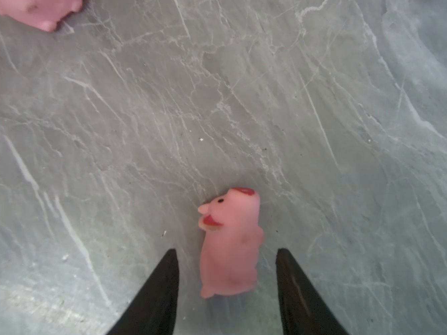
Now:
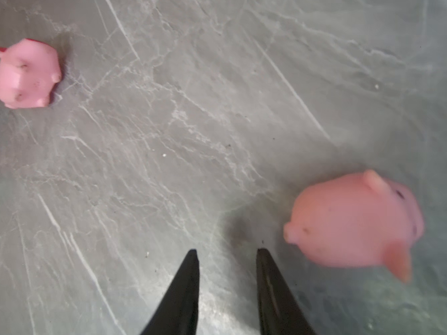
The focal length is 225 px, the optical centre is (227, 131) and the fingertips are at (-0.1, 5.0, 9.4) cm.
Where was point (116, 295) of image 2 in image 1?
[115, 273]
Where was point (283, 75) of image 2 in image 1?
[315, 108]
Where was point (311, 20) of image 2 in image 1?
[339, 77]
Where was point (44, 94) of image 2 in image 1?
[55, 18]
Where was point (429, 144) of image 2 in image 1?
[389, 186]
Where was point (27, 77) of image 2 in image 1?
out of view
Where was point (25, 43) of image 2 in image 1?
out of view
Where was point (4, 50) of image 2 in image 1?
out of view
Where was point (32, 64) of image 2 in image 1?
out of view
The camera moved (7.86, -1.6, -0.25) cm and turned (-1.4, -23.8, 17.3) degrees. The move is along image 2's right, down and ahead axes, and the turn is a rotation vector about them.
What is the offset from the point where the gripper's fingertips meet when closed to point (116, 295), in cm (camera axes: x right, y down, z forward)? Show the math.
In image 1: (115, 273)
Lens distortion: small
Corrected for the turn = (115, 273) rotated by (1.4, 23.8, -17.3) degrees = (257, 267)
Parallax in x = 257 - 116 = 141 px
Pixels from centre = 257 - 227 = 30 px
Depth = (focal length * move right - pixels from centre * move ahead) / parallax = (225 * 7.86 - 30 * (-0.25)) / 141 = (1768.5 - (-7.5)) / 141 = 1776 / 141 = 12.6 cm
Right of the camera ≈ -6.2 cm
Down from the camera ≈ 8.6 cm
From the fingertips = (right, down, depth) - fingertips = (-6.2, 8.6, 12.6) - (-0.1, 5.0, 9.4) = (-6.1, 3.6, 3.2) cm
Between the fingers? no
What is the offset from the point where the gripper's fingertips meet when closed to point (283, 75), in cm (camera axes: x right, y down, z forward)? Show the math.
In image 1: (315, 108)
Lens distortion: small
Corrected for the turn = (315, 108) rotated by (1.4, 23.8, -17.3) degrees = (435, 44)
Parallax in x = 435 - 283 = 152 px
Pixels from centre = 435 - 227 = 208 px
Depth = (focal length * move right - pixels from centre * move ahead) / parallax = (225 * 7.86 - 208 * (-0.25)) / 152 = (1768.5 - (-52)) / 152 = 1820.5 / 152 = 12.0 cm
Right of the camera ≈ 3.0 cm
Down from the camera ≈ -2.8 cm
From the fingertips = (right, down, depth) - fingertips = (3.0, -2.8, 12.0) - (-0.1, 5.0, 9.4) = (3.1, -7.8, 2.6) cm
Between the fingers? no
